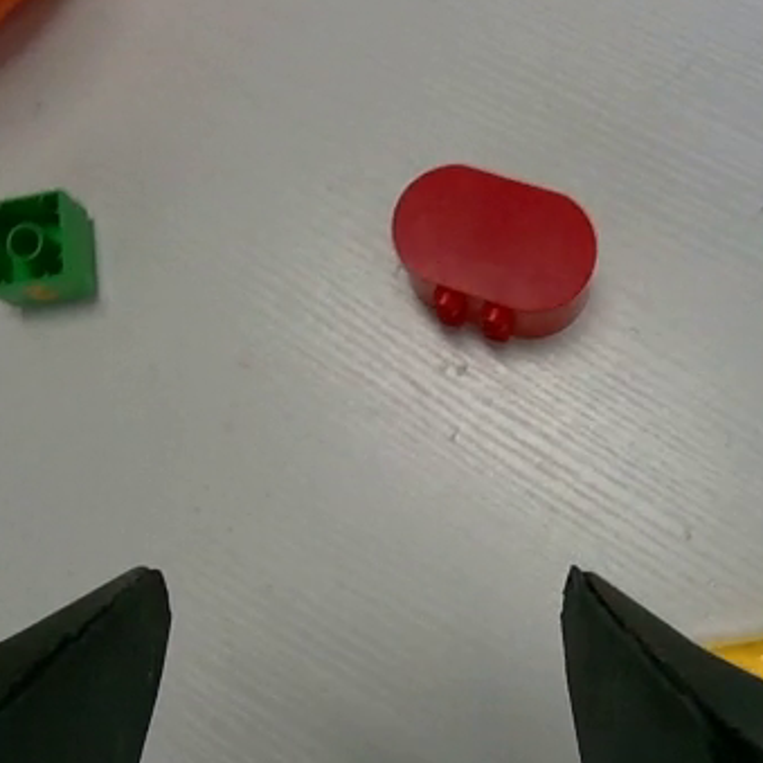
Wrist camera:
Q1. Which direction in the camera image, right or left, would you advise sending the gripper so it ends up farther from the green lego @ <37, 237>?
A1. Right.

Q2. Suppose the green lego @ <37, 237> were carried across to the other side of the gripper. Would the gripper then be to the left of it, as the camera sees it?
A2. Yes.

